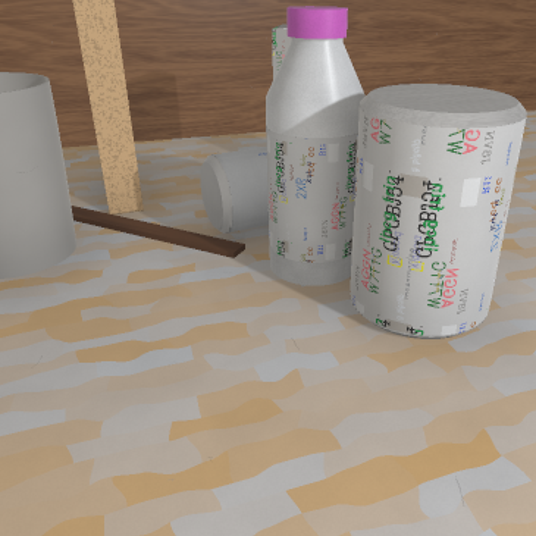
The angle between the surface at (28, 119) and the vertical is 1°.
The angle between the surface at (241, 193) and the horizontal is 72°.
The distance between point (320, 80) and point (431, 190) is 8.3 cm.
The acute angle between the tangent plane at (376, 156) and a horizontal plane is 90°.
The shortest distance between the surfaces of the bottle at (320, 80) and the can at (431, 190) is 0.8 cm.
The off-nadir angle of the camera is 62°.
